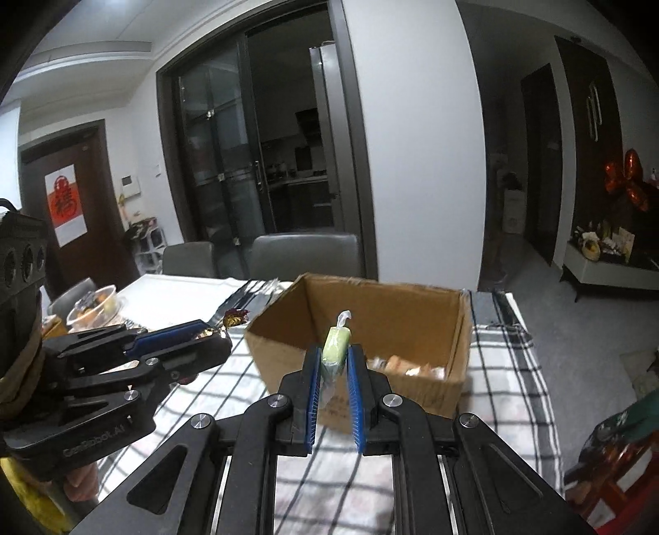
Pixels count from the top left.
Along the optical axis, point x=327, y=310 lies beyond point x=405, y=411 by 31.4 cm.
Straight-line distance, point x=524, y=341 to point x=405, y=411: 44.2 cm.
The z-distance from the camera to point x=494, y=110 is 225.4 cm.
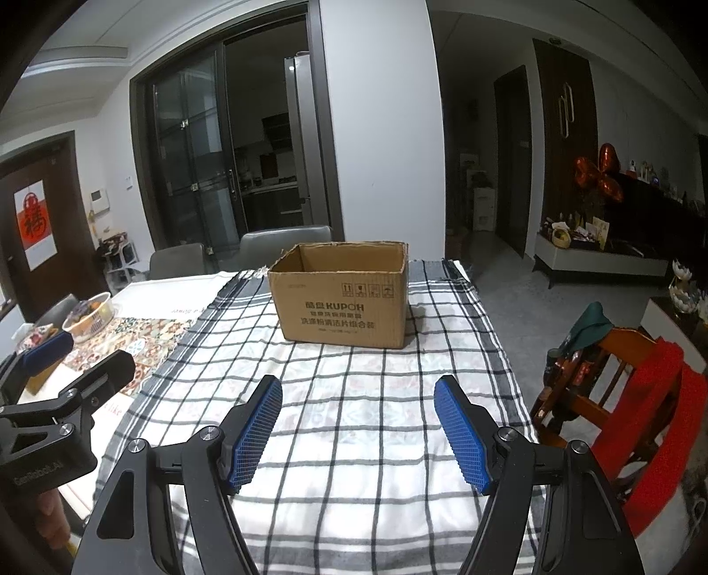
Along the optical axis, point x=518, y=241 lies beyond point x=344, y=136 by 133.1 cm.
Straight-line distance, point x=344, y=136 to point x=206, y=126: 98.6 cm.
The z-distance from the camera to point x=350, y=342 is 49.3 cm.
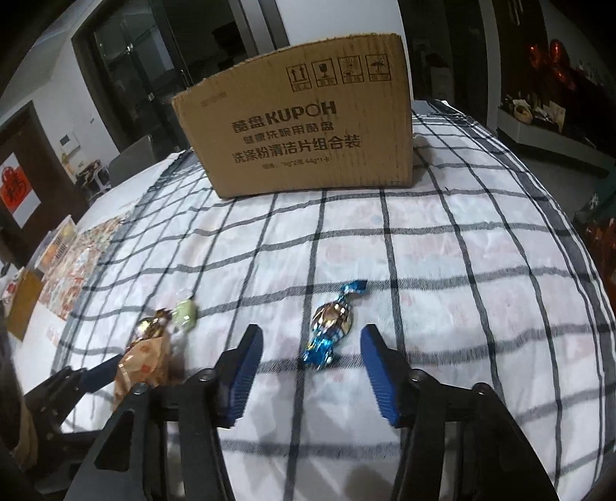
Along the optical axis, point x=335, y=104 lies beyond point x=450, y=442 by 7.9 cm.
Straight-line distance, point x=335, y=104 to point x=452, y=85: 345.6 cm.
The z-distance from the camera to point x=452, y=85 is 203.2 cm.
